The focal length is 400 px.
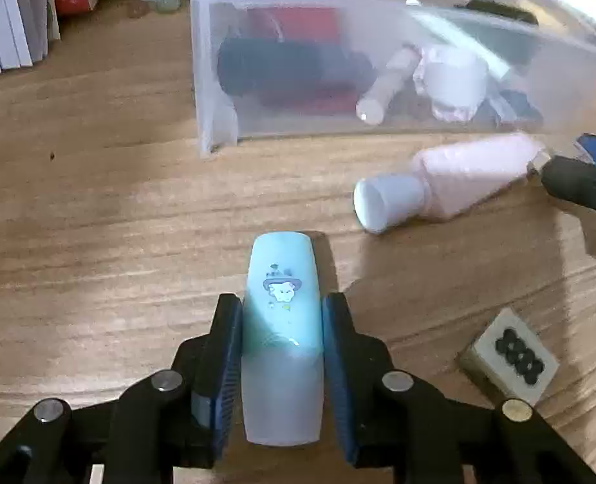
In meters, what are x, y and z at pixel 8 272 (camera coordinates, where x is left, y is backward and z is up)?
(0.118, -0.131, -0.015)

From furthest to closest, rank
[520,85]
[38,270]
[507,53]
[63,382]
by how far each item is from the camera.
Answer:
[520,85]
[507,53]
[38,270]
[63,382]

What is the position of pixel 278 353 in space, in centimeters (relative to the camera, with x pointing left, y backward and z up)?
(0.5, -11.0, -3.2)

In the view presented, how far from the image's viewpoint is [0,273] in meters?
0.130

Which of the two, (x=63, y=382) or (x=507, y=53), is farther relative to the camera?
(x=507, y=53)

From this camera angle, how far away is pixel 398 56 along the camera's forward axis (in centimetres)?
15.5

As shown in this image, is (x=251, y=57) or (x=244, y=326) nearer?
(x=244, y=326)

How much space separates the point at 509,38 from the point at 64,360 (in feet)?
0.767

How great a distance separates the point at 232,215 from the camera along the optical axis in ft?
0.529

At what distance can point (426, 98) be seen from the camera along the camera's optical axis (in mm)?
183

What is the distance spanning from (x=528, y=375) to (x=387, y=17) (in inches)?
5.71

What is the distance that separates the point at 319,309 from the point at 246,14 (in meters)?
0.104

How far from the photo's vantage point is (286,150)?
0.608 feet

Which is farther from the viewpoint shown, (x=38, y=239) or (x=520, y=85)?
(x=520, y=85)

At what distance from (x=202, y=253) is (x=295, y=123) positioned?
0.077m

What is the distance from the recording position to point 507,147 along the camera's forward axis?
190mm

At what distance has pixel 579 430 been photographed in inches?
4.81

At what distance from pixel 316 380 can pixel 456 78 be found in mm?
153

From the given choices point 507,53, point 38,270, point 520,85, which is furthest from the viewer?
point 520,85

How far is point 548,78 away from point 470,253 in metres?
0.120

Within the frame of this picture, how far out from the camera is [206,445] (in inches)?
2.60

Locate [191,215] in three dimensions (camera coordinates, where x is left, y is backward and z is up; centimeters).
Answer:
(4.4, -15.9, 1.1)

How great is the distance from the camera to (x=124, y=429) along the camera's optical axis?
0.062 meters
